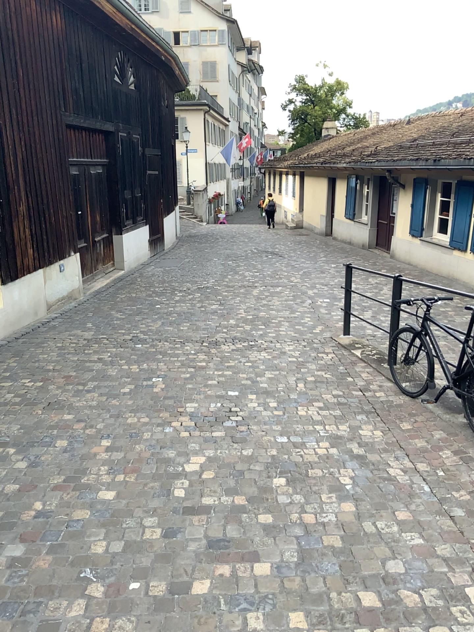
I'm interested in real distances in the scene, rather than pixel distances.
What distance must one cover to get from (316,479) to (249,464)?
1.50 feet

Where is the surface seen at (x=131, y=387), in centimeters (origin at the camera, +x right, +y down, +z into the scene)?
(-98, 73, 491)

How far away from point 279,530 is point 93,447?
1.58 m

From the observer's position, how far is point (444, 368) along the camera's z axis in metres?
4.64

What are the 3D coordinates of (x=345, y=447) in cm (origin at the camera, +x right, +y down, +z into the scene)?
(78, 98, 373)

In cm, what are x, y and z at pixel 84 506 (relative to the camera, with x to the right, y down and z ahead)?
(-86, 112, 298)

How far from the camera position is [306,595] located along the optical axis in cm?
228

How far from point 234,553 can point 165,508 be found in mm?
557

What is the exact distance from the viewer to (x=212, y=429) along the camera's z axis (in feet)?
13.2

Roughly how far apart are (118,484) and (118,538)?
56cm

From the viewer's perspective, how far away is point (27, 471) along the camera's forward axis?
133 inches

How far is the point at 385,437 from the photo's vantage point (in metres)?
3.88

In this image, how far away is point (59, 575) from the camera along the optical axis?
2.41 meters

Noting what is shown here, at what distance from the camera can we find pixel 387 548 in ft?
8.51

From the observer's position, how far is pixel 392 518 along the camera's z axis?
2.85 metres

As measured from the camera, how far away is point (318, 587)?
2.32 m
